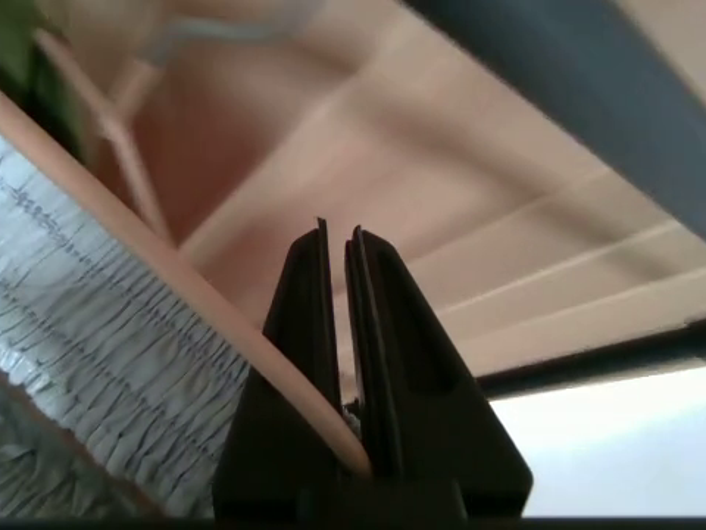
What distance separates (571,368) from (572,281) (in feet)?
1.067

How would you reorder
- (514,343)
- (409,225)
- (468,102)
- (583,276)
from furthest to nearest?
(514,343), (583,276), (409,225), (468,102)

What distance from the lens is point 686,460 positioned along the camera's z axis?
99.6 cm

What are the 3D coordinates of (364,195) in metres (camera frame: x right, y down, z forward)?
(0.010, -0.067, 0.469)

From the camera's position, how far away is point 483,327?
801 millimetres

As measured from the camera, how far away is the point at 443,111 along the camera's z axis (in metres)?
0.378

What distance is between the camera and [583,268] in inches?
24.71

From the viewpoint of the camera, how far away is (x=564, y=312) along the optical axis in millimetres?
763

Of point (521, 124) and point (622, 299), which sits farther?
point (622, 299)

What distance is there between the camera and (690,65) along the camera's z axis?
361 millimetres

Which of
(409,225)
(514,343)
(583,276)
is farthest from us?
(514,343)

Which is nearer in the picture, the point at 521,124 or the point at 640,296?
the point at 521,124

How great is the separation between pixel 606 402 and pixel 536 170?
84.9cm

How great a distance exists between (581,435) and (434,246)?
2.662 feet

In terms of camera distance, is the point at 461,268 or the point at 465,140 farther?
the point at 461,268

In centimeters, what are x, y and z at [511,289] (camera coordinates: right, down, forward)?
(21.3, 3.3, 67.5)

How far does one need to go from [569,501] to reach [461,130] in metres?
1.036

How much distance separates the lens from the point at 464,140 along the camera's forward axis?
15.86 inches

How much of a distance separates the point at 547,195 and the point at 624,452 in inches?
33.29

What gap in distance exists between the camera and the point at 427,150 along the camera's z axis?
413mm

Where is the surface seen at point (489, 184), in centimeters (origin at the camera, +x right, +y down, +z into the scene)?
(12.5, -7.4, 45.9)

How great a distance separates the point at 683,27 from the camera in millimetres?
327

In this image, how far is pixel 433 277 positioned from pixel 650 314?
0.397 meters
